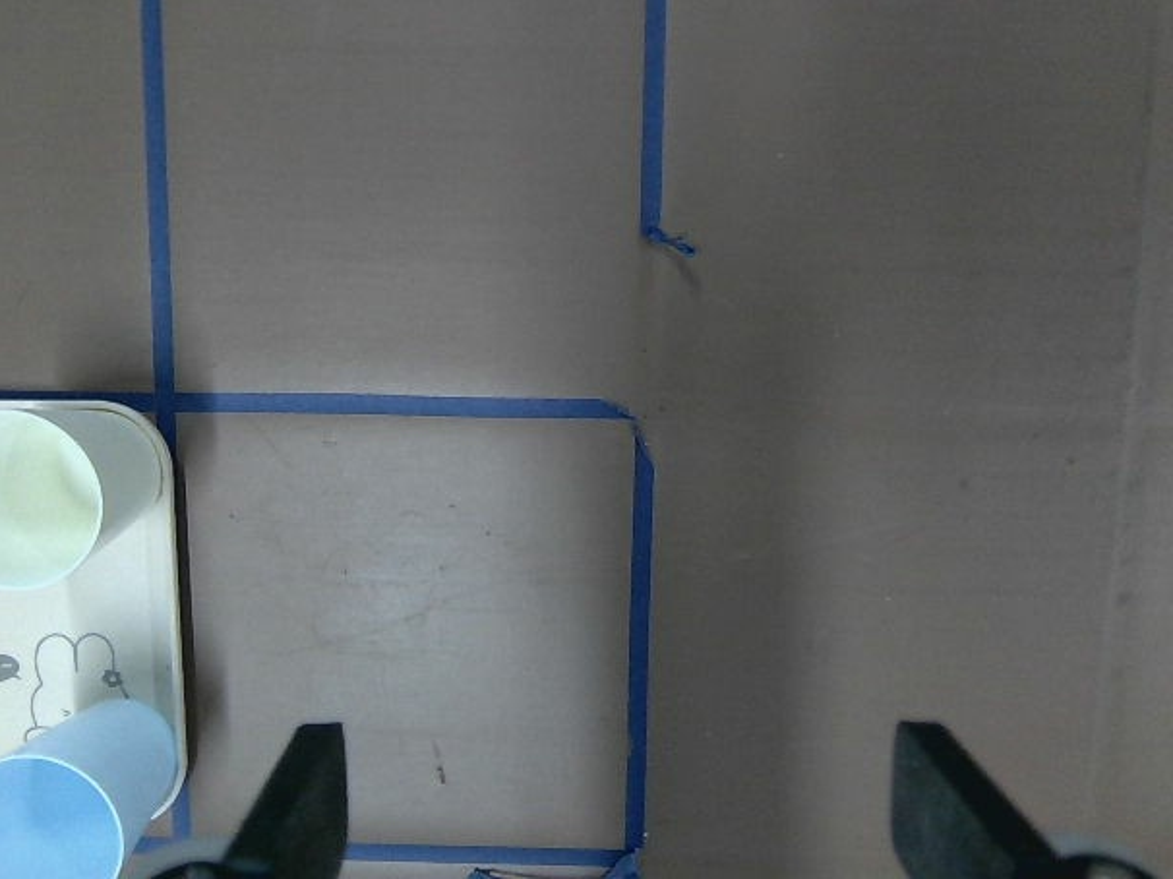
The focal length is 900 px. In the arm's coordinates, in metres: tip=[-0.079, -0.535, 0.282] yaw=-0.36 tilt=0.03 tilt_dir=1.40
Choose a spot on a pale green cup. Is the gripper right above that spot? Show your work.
Pale green cup: pixel (10, 500)
Going straight down, the gripper lands at: (592, 486)
Offset right in the picture ≈ -0.285 m
Offset up in the picture ≈ 0.000 m
Picture right, in the arm's axes = (cos(yaw), sin(yaw)) = (cos(-0.36), sin(-0.36)) = (0.936, -0.352)
Picture up, in the arm's axes = (-sin(yaw), cos(yaw)) = (0.352, 0.936)
Move = offset right · picture right + offset up · picture up = -0.285 · (0.936, -0.352) + 0.000 · (0.352, 0.936) = (-0.267, 0.100) m
Goal = tip + move = (-0.079, -0.535) + (-0.267, 0.100) = (-0.346, -0.435) m
Distance to move = √((-0.267)² + 0.100²) = 0.285 m
Lined up (within 0.02 m)? 0.285 ≥ 0.02, so no
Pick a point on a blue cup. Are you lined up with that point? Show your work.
Blue cup: pixel (51, 823)
Going straight down, the gripper lands at: (592, 486)
Offset right in the picture ≈ -0.267 m
Offset up in the picture ≈ -0.156 m
Picture right, in the arm's axes = (cos(yaw), sin(yaw)) = (cos(-0.36), sin(-0.36)) = (0.936, -0.352)
Picture up, in the arm's axes = (-sin(yaw), cos(yaw)) = (0.352, 0.936)
Move = offset right · picture right + offset up · picture up = -0.267 · (0.936, -0.352) + (-0.156) · (0.352, 0.936) = (-0.305, -0.052) m
Goal = tip + move = (-0.079, -0.535) + (-0.305, -0.052) = (-0.384, -0.587) m
Distance to move = √((-0.305)² + (-0.052)²) = 0.309 m
Lined up (within 0.02 m)? 0.309 ≥ 0.02, so no
